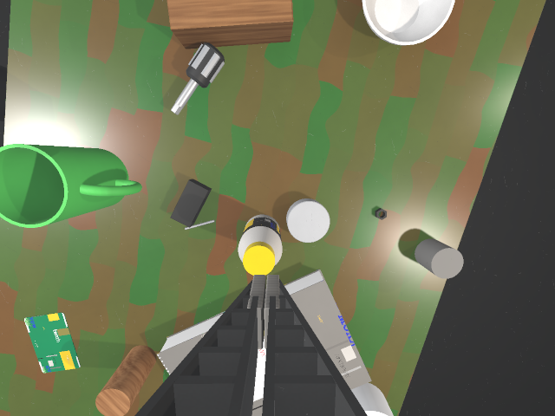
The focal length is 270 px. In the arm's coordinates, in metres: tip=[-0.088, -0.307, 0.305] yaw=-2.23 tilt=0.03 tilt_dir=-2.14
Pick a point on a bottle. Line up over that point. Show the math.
Bottle: pixel (260, 245)
Spot straight below the gripper: (269, 211)
Error right in the image ≈ -0.007 m
Error up in the image ≈ -0.013 m
Image right, in the arm's axes = (cos(yaw), sin(yaw)) = (cos(-2.23), sin(-2.23)) = (-0.612, -0.790)
Image up, in the arm's axes = (-sin(yaw), cos(yaw)) = (0.790, -0.612)
Move = error right × image right + error up × image up = -0.007 × (-0.612, -0.790) + (-0.013) × (0.790, -0.612) = (-0.006, 0.013) m
Goal = tip + move = (-0.088, -0.307) + (-0.006, 0.013) = (-0.094, -0.294) m
Distance to move = √((-0.006)² + 0.013²) = 0.014 m
Already lined up (within 0.02 m)? 0.014 < 0.02, so yes
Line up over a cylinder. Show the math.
Cylinder: pixel (308, 220)
Spot straight below the gripper: (269, 211)
Error right in the image ≈ 0.048 m
Error up in the image ≈ -0.007 m
Image right, in the arm's axes = (cos(yaw), sin(yaw)) = (cos(-2.23), sin(-2.23)) = (-0.612, -0.790)
Image up, in the arm's axes = (-sin(yaw), cos(yaw)) = (0.790, -0.612)
Move = error right × image right + error up × image up = 0.048 × (-0.612, -0.790) + (-0.007) × (0.790, -0.612) = (-0.035, -0.034) m
Goal = tip + move = (-0.088, -0.307) + (-0.035, -0.034) = (-0.123, -0.341) m
Distance to move = √((-0.035)² + (-0.034)²) = 0.049 m
Already lined up (within 0.02 m)? 0.049 ≥ 0.02, so no
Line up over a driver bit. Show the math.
Driver bit: pixel (199, 224)
Spot straight below the gripper: (269, 211)
Error right in the image ≈ -0.088 m
Error up in the image ≈ -0.017 m
Image right, in the arm's axes = (cos(yaw), sin(yaw)) = (cos(-2.23), sin(-2.23)) = (-0.612, -0.790)
Image up, in the arm's axes = (-sin(yaw), cos(yaw)) = (0.790, -0.612)
Move = error right × image right + error up × image up = -0.088 × (-0.612, -0.790) + (-0.017) × (0.790, -0.612) = (0.040, 0.080) m
Goal = tip + move = (-0.088, -0.307) + (0.040, 0.080) = (-0.048, -0.227) m
Distance to move = √(0.040² + 0.080²) = 0.089 m
Already lined up (within 0.02 m)? 0.089 ≥ 0.02, so no
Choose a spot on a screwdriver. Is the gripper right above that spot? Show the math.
Screwdriver: pixel (200, 73)
Spot straight below the gripper: (269, 211)
Error right in the image ≈ -0.073 m
Error up in the image ≈ 0.156 m
Image right, in the arm's axes = (cos(yaw), sin(yaw)) = (cos(-2.23), sin(-2.23)) = (-0.612, -0.790)
Image up, in the arm's axes = (-sin(yaw), cos(yaw)) = (0.790, -0.612)
Move = error right × image right + error up × image up = -0.073 × (-0.612, -0.790) + 0.156 × (0.790, -0.612) = (0.168, -0.038) m
Goal = tip + move = (-0.088, -0.307) + (0.168, -0.038) = (0.080, -0.345) m
Distance to move = √(0.168² + (-0.038)²) = 0.172 m
Lined up (within 0.02 m)? 0.172 ≥ 0.02, so no
